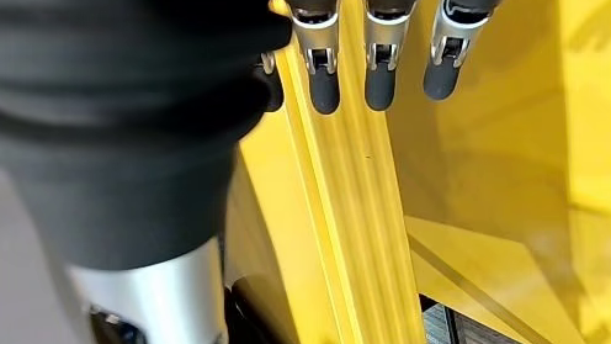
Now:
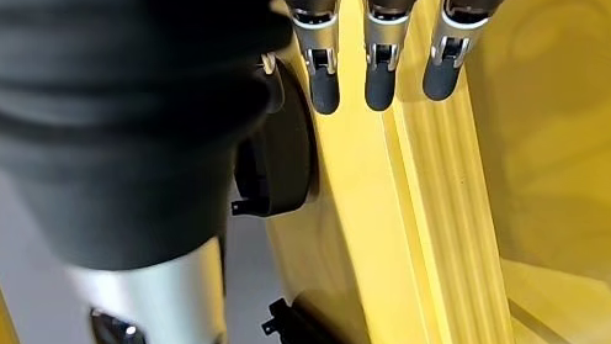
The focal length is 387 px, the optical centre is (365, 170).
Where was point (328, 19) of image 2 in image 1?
on the gripper
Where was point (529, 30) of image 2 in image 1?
out of view
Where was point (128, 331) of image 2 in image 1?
on the gripper
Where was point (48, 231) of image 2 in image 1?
on the gripper
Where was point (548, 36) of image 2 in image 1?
out of view
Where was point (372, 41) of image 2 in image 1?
on the gripper
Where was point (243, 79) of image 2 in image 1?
on the gripper
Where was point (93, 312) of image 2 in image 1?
on the gripper
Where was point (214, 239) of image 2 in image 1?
on the gripper
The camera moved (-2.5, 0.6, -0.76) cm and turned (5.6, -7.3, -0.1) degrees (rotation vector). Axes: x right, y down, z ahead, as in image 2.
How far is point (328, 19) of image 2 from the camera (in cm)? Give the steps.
In image 1: it moves with the camera, so can't triangulate
Depth: about 12.0 cm
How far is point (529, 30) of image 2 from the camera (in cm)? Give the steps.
In image 1: out of view, so can't triangulate
Depth: about 48.7 cm
